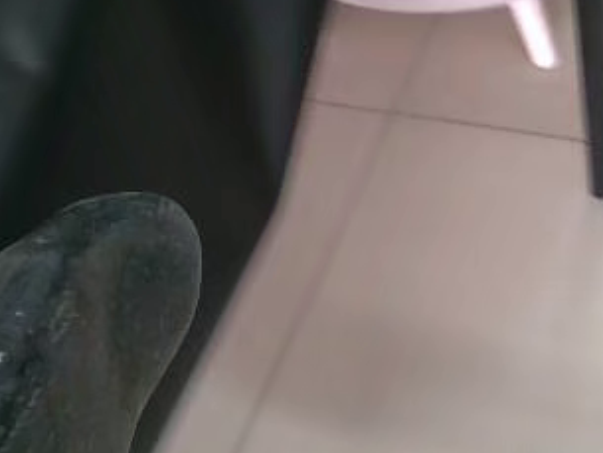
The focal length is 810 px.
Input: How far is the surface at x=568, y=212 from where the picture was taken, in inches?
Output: 33 inches
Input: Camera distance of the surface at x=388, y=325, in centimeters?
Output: 86 centimeters
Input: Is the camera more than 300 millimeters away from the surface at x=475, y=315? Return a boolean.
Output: True
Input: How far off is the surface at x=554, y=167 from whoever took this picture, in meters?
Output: 0.87 meters
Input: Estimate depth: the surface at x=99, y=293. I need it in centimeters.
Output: 8 centimeters
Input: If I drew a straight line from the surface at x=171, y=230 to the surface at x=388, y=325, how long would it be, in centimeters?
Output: 78 centimeters
